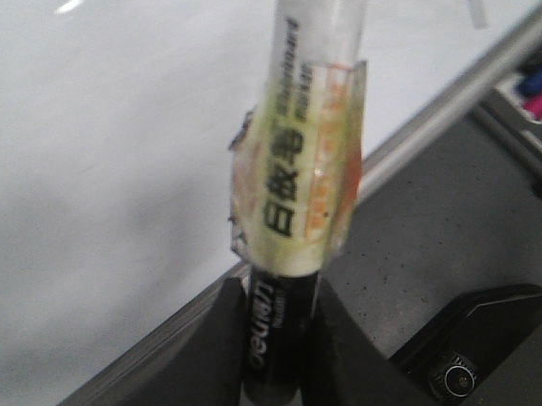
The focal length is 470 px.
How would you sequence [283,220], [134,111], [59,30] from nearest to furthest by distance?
[283,220], [59,30], [134,111]

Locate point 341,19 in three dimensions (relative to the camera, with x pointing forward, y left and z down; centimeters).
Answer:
(7.1, -1.1, -2.8)

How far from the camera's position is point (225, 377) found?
2.92 inches

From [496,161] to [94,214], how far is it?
1.07 m

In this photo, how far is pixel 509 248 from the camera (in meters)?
1.03

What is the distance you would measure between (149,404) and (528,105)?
410 mm

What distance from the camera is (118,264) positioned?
188 mm

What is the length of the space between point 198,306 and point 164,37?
0.12 meters

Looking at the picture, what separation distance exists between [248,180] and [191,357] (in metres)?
0.03

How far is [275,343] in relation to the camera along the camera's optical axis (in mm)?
98

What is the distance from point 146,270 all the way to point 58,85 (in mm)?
82

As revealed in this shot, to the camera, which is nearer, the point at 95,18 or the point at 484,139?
the point at 95,18

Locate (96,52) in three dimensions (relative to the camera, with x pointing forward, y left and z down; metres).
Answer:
(0.149, 0.056, -0.048)

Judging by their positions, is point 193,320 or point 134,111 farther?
point 193,320

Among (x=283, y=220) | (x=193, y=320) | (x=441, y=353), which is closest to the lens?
(x=283, y=220)

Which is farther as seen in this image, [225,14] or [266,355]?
[225,14]

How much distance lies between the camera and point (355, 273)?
3.399ft

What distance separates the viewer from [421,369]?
2.880 feet

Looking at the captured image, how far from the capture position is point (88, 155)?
163mm

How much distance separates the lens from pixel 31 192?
0.523ft

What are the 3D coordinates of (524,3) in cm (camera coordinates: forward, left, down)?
(22.8, -12.5, -9.9)

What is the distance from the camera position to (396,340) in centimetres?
100.1

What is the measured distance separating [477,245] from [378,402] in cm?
106.4
